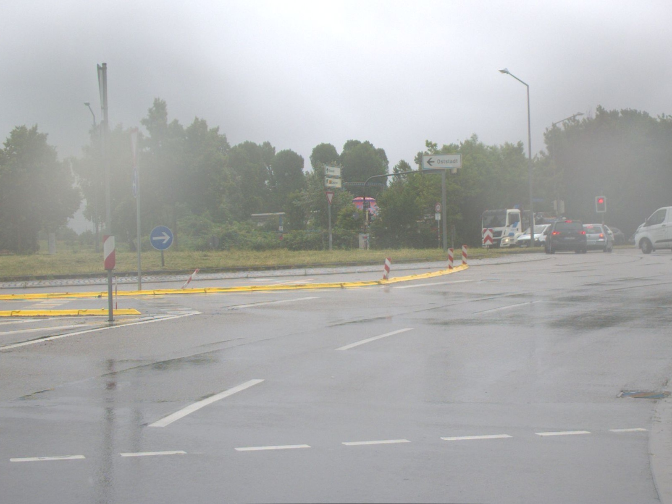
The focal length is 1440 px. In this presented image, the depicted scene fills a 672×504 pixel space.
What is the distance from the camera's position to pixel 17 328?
20.1 metres

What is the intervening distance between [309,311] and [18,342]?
19.9 ft

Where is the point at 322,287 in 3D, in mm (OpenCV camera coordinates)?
(-270, 711, 28809)

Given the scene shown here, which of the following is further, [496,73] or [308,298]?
[496,73]

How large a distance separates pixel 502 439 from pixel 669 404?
2.51 m

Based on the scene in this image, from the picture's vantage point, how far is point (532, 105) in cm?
4514

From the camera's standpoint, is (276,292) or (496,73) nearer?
(276,292)

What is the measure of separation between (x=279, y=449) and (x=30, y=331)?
38.8 feet

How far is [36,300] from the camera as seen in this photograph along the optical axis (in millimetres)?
25742

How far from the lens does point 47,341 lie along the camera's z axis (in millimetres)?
17624

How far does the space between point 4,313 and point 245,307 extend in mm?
3822

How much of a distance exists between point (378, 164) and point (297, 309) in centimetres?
2314

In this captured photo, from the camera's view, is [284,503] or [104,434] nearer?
[284,503]

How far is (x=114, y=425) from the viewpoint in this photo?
68.7 ft

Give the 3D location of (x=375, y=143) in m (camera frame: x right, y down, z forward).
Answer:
(1.25, -3.44, 45.69)

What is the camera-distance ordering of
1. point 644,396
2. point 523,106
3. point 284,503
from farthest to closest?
point 523,106, point 644,396, point 284,503

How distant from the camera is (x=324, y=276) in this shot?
32441mm

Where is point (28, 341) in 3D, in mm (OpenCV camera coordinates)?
(-3742, 1084, 17553)

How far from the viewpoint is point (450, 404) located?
45629 millimetres

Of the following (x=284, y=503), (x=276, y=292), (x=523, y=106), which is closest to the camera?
(x=284, y=503)

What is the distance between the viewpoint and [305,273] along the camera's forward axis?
3392cm

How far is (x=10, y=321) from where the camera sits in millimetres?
20869

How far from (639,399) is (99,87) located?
1103cm
